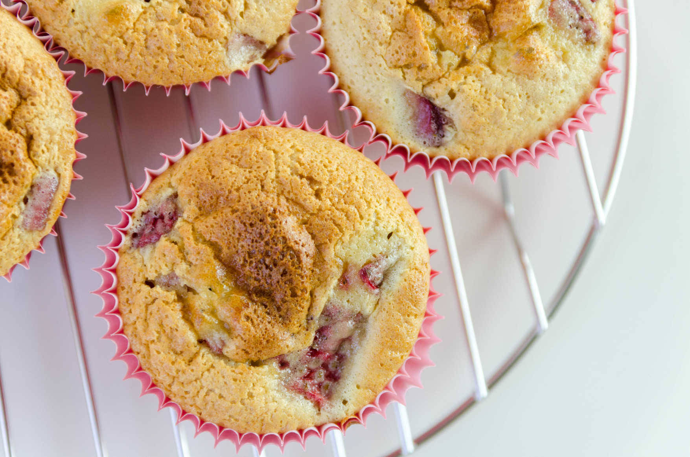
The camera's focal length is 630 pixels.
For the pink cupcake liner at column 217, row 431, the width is 7 centimeters.
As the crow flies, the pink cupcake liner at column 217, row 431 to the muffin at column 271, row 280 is 3 centimeters.
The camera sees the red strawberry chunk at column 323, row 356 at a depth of 13 centimeters.
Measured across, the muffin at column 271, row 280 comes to 6 centimeters.
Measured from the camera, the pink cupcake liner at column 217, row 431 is 13 centimeters away.
